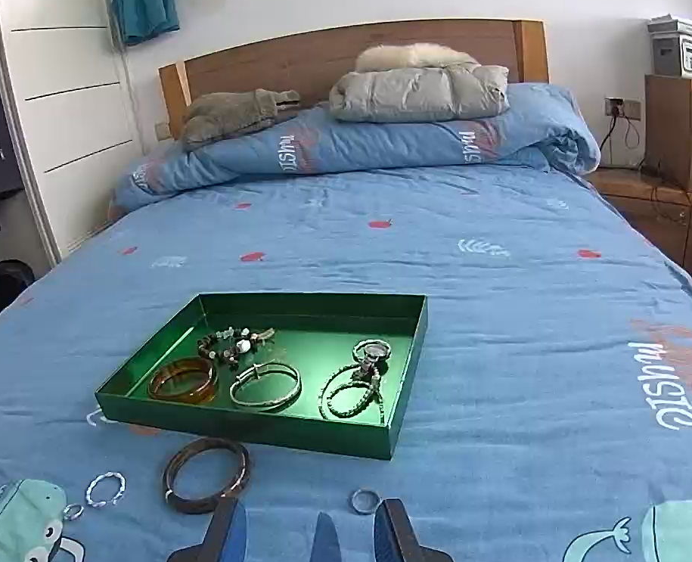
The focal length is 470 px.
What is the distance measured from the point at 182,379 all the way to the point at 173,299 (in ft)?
0.81

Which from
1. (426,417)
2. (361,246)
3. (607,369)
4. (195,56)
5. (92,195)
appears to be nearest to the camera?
(426,417)

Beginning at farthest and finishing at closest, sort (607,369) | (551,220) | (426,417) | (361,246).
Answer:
(551,220)
(361,246)
(607,369)
(426,417)

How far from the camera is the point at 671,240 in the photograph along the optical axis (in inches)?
55.10

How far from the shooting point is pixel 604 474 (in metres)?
0.30

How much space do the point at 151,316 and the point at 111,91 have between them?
1.68 metres

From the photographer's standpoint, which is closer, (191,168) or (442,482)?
(442,482)

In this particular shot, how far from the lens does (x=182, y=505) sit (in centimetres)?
30.8

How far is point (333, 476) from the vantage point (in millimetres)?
328

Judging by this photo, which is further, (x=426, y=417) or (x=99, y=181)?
(x=99, y=181)

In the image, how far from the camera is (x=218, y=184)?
1.52m

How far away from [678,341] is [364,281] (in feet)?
1.41

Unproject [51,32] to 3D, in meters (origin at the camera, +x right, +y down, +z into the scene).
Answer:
(-1.105, -1.084, 1.401)

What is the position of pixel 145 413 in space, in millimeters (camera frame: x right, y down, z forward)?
(-190, 119, 399)

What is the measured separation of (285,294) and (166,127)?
1779 mm

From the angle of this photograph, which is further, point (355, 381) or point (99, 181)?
point (99, 181)

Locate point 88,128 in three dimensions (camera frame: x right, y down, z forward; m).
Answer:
(-1.033, -0.694, 1.667)

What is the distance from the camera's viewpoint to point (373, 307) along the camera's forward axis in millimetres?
536

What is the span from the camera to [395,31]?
164.5 cm

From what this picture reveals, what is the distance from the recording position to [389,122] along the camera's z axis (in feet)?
4.50

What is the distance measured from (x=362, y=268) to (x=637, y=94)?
1715mm

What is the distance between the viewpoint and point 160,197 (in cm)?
149.0

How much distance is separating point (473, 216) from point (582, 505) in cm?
70.4
